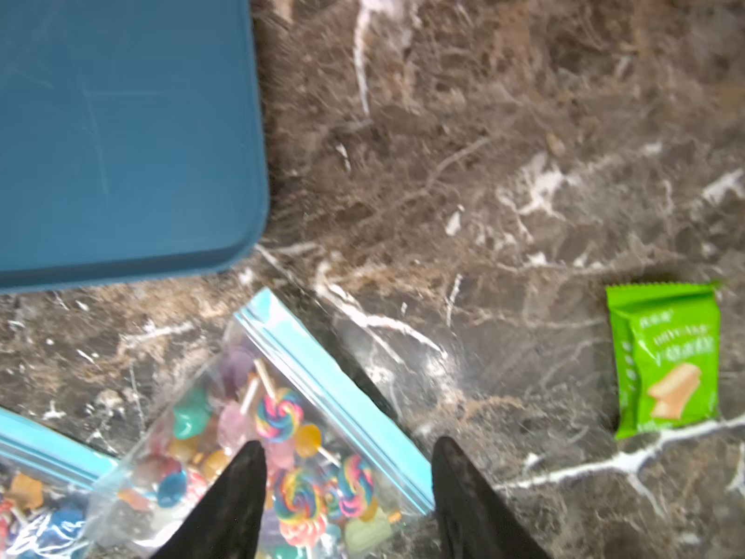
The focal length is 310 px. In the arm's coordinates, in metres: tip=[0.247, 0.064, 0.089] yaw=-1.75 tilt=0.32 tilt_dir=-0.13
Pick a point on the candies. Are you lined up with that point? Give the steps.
Candies: at (278, 417)
Going straight down, the gripper lands at: (352, 351)
Gap right in the picture ~ -0.040 m
Gap up in the picture ~ -0.031 m
Picture right, in the arm's axes = (cos(yaw), sin(yaw)) = (cos(-1.75), sin(-1.75)) = (-0.178, -0.984)
Picture up, in the arm's axes = (-sin(yaw), cos(yaw)) = (0.984, -0.178)
Move = gap right * picture right + gap up * picture up = -0.040 * (-0.178, -0.984) + (-0.031) * (0.984, -0.178) = (-0.023, 0.045) m
Goal = tip + move = (0.247, 0.064) + (-0.023, 0.045) = (0.224, 0.109) m
Length of the move = sqrt((-0.023)**2 + 0.045**2) = 0.051 m
Lined up (within 0.02 m)? 0.051 >= 0.02, so no
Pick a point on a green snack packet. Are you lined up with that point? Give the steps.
Green snack packet: at (666, 357)
Going straight down, the gripper lands at: (352, 351)
Gap right in the picture ~ 0.155 m
Gap up in the picture ~ 0.006 m
Picture right, in the arm's axes = (cos(yaw), sin(yaw)) = (cos(-1.75), sin(-1.75)) = (-0.178, -0.984)
Picture up, in the arm's axes = (-sin(yaw), cos(yaw)) = (0.984, -0.178)
Move = gap right * picture right + gap up * picture up = 0.155 * (-0.178, -0.984) + 0.006 * (0.984, -0.178) = (-0.022, -0.154) m
Goal = tip + move = (0.247, 0.064) + (-0.022, -0.154) = (0.225, -0.090) m
Length of the move = sqrt((-0.022)**2 + (-0.154)**2) = 0.156 m
Lined up (within 0.02 m)? 0.156 >= 0.02, so no
